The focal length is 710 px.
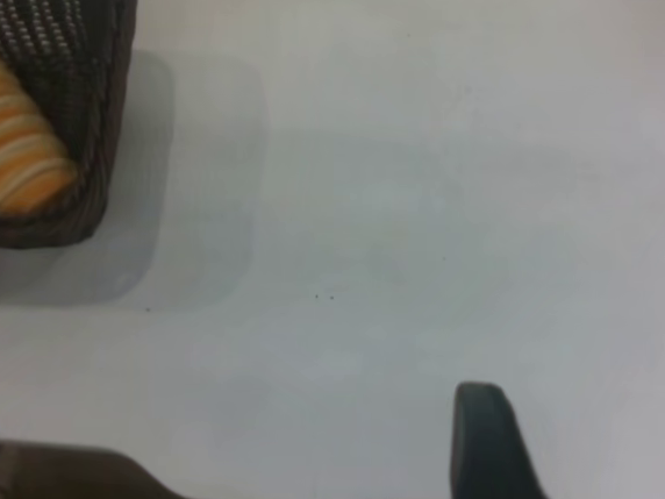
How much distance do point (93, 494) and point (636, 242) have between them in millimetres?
369

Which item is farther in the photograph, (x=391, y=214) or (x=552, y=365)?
(x=391, y=214)

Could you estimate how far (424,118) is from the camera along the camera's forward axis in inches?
20.11

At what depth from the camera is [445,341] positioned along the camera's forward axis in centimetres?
43.9

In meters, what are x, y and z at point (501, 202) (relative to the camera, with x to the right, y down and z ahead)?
(0.115, -0.032, 0.481)

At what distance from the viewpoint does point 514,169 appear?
492 millimetres

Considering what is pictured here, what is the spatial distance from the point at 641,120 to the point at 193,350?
13.80 inches

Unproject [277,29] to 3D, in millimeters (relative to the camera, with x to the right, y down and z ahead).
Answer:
(-42, -168, 543)

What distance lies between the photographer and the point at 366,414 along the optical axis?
41.8cm

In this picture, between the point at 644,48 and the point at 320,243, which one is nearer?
the point at 320,243

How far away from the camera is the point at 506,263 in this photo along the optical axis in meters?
0.46

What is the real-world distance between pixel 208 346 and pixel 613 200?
28.5cm

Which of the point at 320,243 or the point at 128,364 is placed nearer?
the point at 128,364

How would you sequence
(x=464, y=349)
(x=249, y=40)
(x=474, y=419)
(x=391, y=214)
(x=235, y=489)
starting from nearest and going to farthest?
(x=474, y=419)
(x=235, y=489)
(x=464, y=349)
(x=391, y=214)
(x=249, y=40)

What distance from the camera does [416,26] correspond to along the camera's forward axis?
1.795 feet

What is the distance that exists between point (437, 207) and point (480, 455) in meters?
0.39

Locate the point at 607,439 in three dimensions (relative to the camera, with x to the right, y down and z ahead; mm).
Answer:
(160, 111, 415)

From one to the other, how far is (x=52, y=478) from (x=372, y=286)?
218 mm

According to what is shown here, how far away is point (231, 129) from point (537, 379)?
10.47 inches

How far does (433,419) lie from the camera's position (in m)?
0.42

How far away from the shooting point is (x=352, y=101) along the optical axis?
516mm

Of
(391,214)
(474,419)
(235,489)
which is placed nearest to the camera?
(474,419)

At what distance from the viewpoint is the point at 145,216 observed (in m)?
0.47
